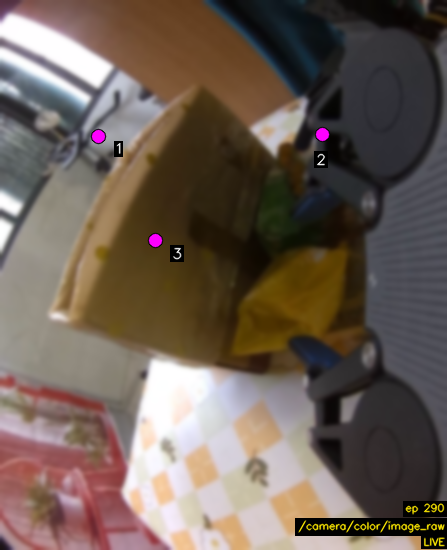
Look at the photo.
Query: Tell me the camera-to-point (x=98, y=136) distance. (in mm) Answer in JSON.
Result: {"estimate_mm": 1253}
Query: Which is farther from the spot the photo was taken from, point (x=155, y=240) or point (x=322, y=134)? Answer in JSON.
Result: {"estimate": "point (x=155, y=240)"}
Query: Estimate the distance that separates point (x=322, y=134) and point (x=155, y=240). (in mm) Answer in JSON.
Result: {"estimate_mm": 127}
